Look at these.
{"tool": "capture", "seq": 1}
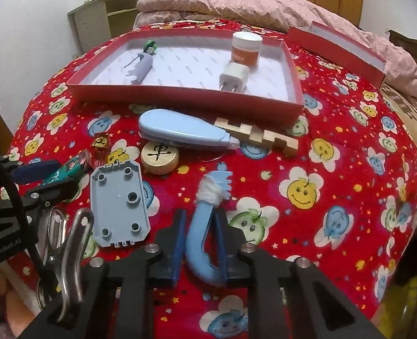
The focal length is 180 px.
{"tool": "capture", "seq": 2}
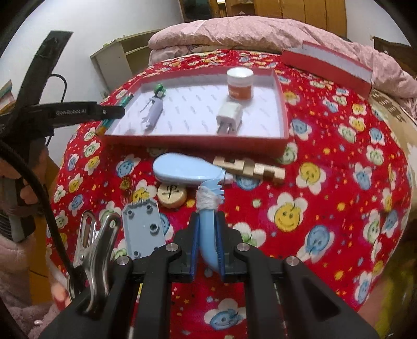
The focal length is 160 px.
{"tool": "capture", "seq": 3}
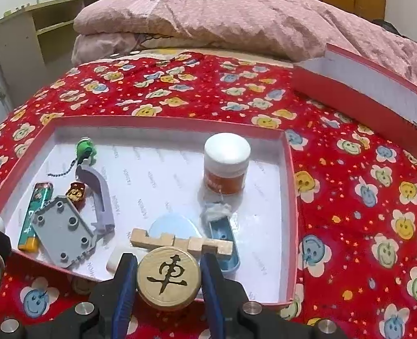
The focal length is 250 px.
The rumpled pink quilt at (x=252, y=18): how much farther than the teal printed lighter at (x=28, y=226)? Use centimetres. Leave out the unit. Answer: 45.3
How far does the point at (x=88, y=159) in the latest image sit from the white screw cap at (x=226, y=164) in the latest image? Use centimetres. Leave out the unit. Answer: 14.4
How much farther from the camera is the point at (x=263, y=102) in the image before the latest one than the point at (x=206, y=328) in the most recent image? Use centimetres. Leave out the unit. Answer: 6.4
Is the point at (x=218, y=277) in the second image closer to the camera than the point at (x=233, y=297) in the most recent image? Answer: no
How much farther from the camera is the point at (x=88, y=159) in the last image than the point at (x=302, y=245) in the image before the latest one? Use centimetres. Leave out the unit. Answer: 12.6
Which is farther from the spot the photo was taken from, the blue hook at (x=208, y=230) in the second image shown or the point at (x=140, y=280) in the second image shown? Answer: blue hook at (x=208, y=230) in the second image shown
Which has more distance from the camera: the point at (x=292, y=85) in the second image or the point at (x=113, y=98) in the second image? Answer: point at (x=113, y=98) in the second image
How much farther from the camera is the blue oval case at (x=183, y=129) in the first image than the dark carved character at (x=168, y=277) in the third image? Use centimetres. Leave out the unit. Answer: 3.3
